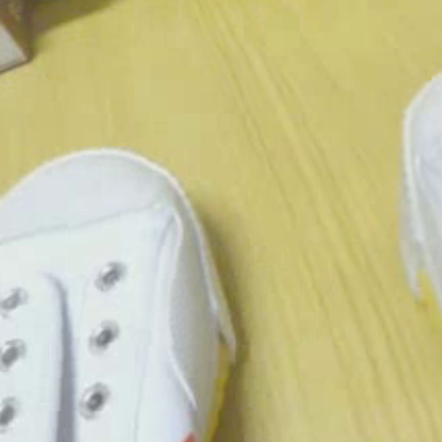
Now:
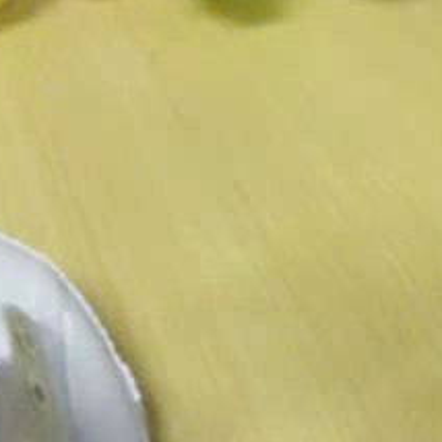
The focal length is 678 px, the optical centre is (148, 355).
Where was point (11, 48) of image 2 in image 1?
out of view
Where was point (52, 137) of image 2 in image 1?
out of view
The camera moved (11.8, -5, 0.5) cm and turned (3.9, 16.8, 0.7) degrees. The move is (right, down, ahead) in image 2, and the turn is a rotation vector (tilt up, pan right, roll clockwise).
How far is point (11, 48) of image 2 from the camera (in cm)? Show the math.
Same point in image 1: out of view, so can't triangulate
Depth by eye: about 32.8 cm
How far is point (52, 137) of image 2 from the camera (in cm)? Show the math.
Same point in image 1: out of view, so can't triangulate
Depth by eye: about 27.7 cm
